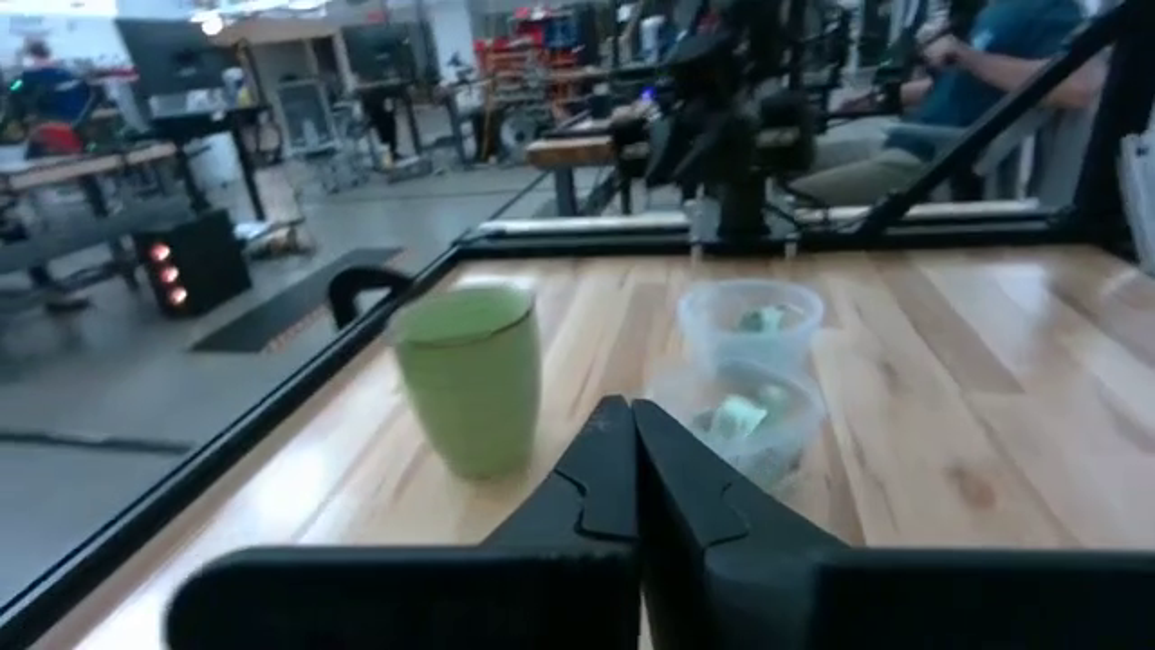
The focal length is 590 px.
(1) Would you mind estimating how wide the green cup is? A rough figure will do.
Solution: 0.08 m
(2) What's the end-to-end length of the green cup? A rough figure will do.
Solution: 0.12 m
